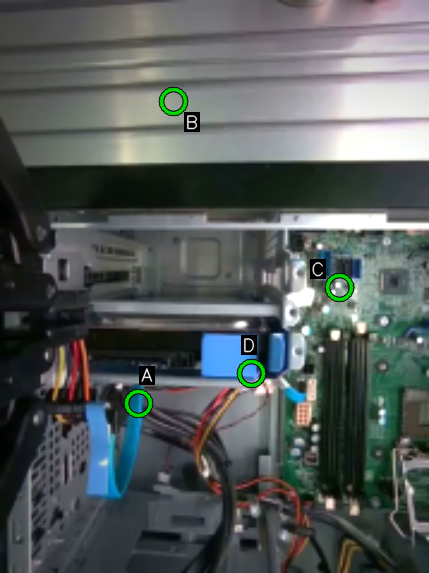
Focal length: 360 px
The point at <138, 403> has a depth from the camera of 22.6 cm.
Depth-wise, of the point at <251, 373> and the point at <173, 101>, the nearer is the point at <251, 373>.
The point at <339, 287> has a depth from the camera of 30.6 cm.
